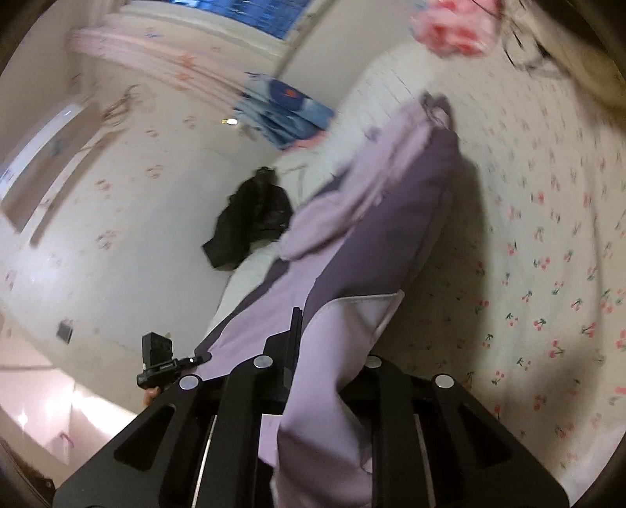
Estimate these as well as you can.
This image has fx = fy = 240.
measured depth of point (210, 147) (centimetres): 155.1
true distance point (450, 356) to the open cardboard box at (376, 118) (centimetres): can't see any open cardboard box
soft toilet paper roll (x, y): not in the image
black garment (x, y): (250, 223)
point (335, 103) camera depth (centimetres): 103.3
